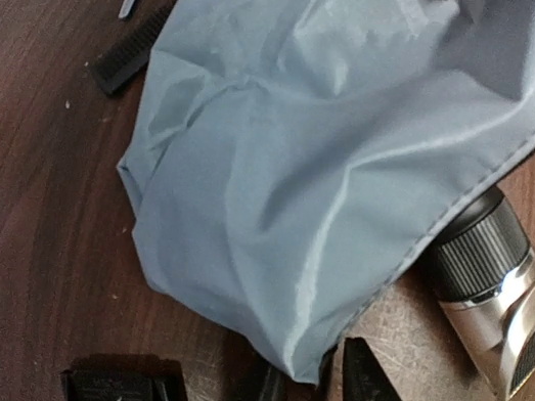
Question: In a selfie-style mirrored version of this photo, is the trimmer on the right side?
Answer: no

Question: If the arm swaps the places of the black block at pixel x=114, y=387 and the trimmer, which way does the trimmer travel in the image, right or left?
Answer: left

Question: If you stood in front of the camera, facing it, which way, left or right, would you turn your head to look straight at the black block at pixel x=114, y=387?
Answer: right

